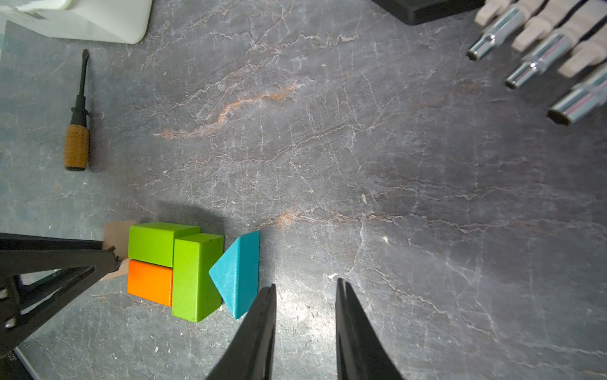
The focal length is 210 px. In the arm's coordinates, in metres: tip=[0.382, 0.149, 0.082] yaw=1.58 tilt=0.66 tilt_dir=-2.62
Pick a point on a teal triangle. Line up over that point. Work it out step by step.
Teal triangle: pixel (235, 271)
Going straight down, the gripper lands at: (340, 266)
Offset right in the image ≈ -0.076 m
Offset up in the image ≈ -0.004 m
Image right, in the arm's axes = (cos(yaw), sin(yaw)) = (cos(1.58), sin(1.58)) = (-0.009, 1.000)
Image up, in the arm's axes = (-sin(yaw), cos(yaw)) = (-1.000, -0.009)
Move = offset right · image right + offset up · image up = -0.076 · (-0.009, 1.000) + (-0.004) · (-1.000, -0.009) = (0.005, -0.076) m
Target = tip + move = (0.382, 0.149) + (0.005, -0.076) = (0.387, 0.073) m
Distance to move = √(0.005² + (-0.076)²) = 0.076 m
Already lined up (within 0.02 m)? 0.076 ≥ 0.02, so no
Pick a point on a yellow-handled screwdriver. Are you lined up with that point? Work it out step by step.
Yellow-handled screwdriver: pixel (76, 137)
Going straight down, the gripper lands at: (340, 266)
Offset right in the image ≈ -0.341 m
Offset up in the image ≈ 0.124 m
Image right, in the arm's axes = (cos(yaw), sin(yaw)) = (cos(1.58), sin(1.58)) = (-0.009, 1.000)
Image up, in the arm's axes = (-sin(yaw), cos(yaw)) = (-1.000, -0.009)
Move = offset right · image right + offset up · image up = -0.341 · (-0.009, 1.000) + 0.124 · (-1.000, -0.009) = (-0.121, -0.342) m
Target = tip + move = (0.382, 0.149) + (-0.121, -0.342) = (0.261, -0.193) m
Distance to move = √((-0.121)² + (-0.342)²) = 0.363 m
Lined up (within 0.02 m)? 0.363 ≥ 0.02, so no
